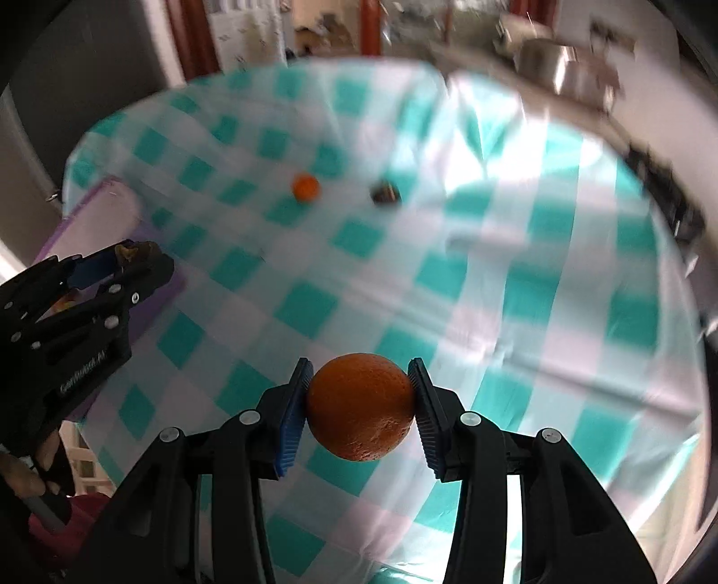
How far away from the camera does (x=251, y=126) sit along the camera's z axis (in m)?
0.397

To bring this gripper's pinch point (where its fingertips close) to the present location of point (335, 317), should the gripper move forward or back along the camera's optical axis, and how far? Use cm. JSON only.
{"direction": "forward", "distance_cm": 16.2}

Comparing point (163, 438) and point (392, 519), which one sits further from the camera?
point (392, 519)

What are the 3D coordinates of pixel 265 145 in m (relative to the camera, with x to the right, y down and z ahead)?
(-0.166, -0.266, 0.412)

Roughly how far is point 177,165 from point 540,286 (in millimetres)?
573

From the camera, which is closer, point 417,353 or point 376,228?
point 417,353

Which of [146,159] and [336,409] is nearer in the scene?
[336,409]

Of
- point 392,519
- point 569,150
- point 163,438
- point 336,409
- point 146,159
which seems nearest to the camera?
point 163,438

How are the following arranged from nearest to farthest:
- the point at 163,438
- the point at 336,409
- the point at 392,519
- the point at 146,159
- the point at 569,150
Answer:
the point at 163,438 → the point at 336,409 → the point at 392,519 → the point at 569,150 → the point at 146,159

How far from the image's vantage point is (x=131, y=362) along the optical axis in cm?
25.8

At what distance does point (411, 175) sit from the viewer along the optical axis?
0.377 metres

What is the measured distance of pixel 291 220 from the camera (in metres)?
0.361

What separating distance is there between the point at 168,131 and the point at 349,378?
522 mm

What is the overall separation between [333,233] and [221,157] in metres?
0.282

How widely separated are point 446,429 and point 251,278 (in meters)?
0.296

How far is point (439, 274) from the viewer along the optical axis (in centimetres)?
31.6

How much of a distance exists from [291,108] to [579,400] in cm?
53.5

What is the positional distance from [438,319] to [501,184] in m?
0.207

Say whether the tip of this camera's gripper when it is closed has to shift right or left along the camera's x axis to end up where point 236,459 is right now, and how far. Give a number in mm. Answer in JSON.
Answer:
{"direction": "left", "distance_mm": 34}

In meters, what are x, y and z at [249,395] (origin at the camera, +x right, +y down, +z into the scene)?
(-0.112, 0.098, 0.249)

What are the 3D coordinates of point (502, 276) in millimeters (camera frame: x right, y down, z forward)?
(151, -23, 266)

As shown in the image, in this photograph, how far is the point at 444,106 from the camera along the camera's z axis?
284 millimetres

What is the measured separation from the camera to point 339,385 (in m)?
0.097

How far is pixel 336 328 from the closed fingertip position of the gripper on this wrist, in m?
0.158

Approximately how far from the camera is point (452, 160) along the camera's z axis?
33.6 cm

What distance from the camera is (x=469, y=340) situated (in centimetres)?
27.5

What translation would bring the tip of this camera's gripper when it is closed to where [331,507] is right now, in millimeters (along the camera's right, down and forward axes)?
(-28, 155, 68)
